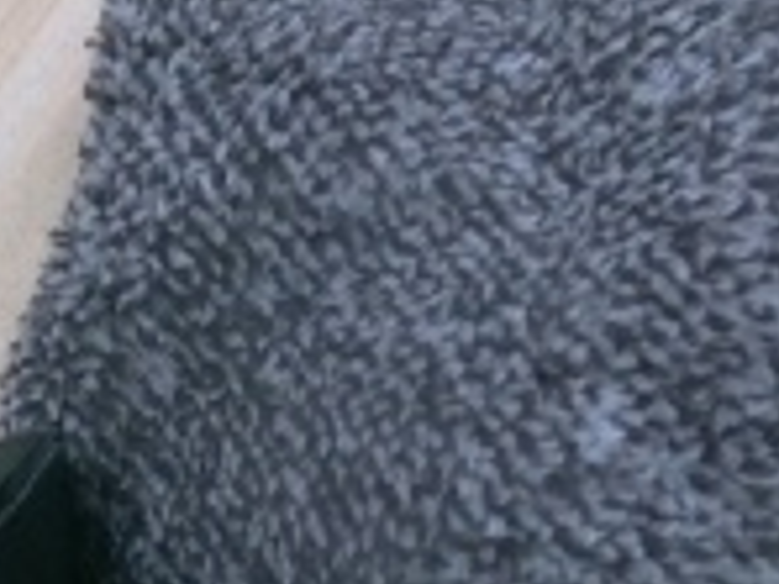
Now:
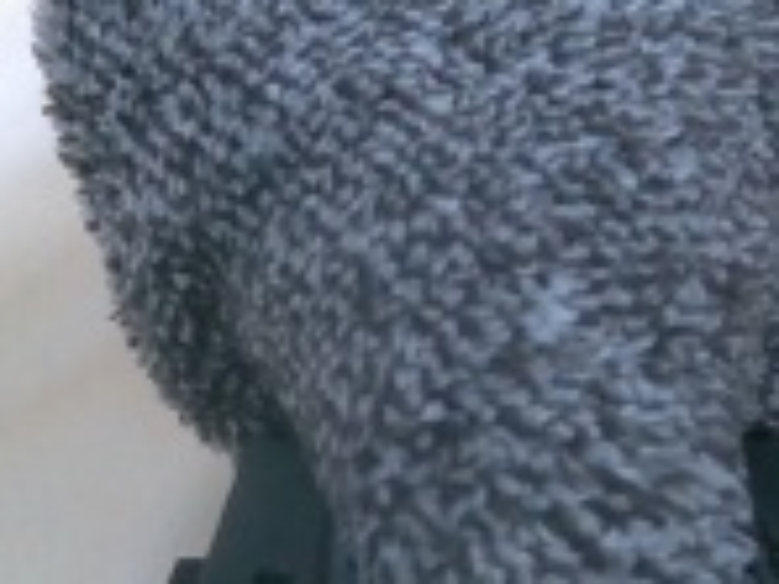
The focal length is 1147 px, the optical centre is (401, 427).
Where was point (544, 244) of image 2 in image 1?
moved
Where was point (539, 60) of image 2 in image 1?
moved
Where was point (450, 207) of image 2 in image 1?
moved
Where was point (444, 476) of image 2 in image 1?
moved
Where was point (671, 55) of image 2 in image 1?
moved
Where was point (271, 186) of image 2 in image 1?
moved
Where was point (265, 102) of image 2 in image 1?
moved
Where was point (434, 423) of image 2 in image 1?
moved
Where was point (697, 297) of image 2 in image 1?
moved
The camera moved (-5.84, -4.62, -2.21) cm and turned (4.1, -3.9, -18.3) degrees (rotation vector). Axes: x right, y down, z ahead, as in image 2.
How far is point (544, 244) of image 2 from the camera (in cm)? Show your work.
Same point in image 1: it moved, so can't triangulate
Depth by eye ≈ 8.0 cm
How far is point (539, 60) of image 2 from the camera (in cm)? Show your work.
Same point in image 1: it moved, so can't triangulate
Depth by eye ≈ 8.5 cm
